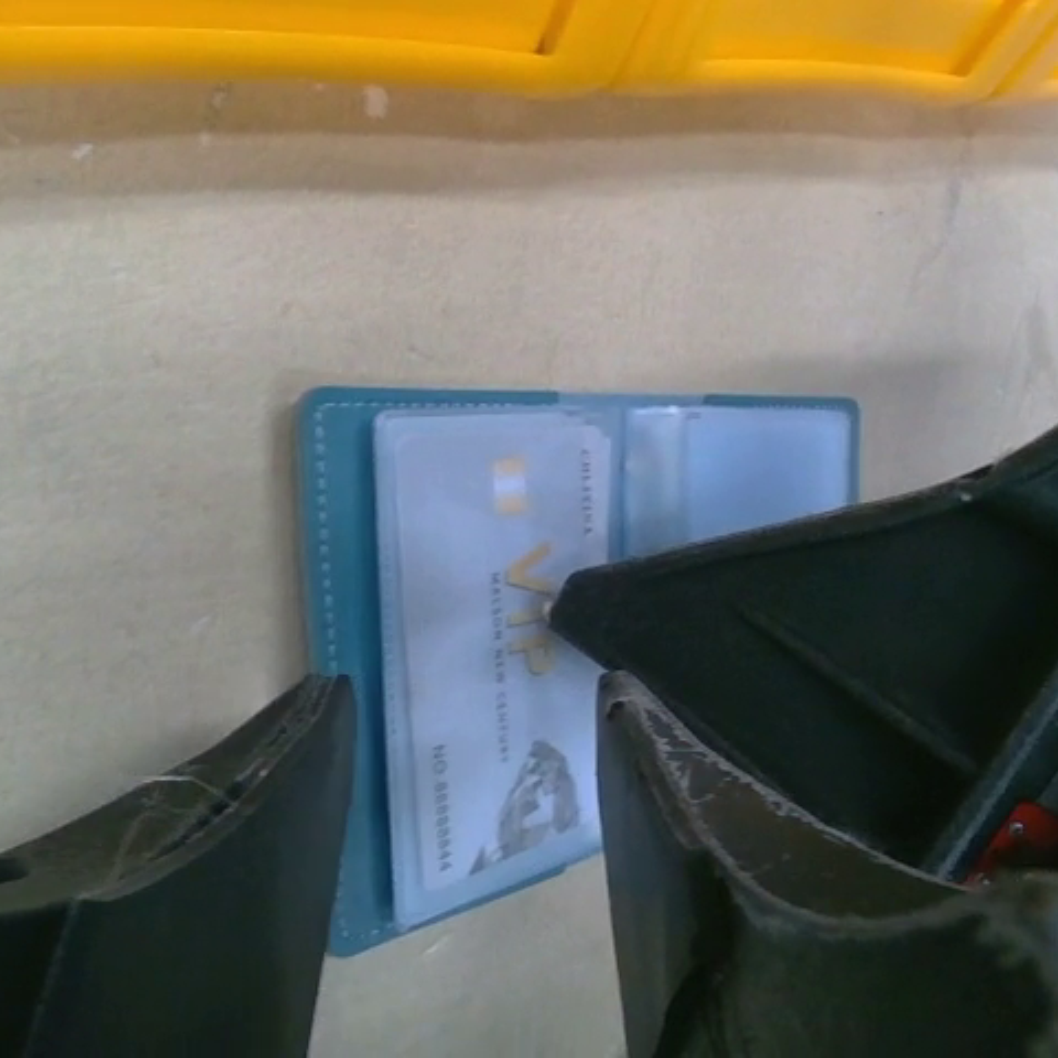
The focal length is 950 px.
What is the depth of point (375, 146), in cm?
17.3
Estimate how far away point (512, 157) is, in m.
0.190
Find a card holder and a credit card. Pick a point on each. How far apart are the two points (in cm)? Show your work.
Card holder: pixel (426, 505), depth ≈ 17.5 cm
Credit card: pixel (490, 479), depth ≈ 18.3 cm
Offset in the image plane ≈ 1.3 cm
Depth offset = 18.3 − 17.5 = 0.8 cm
Total distance = √(offset in the image plane² + depth offset²) = √(1.3² + 0.8²) = 1.5 cm
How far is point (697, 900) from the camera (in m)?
0.067
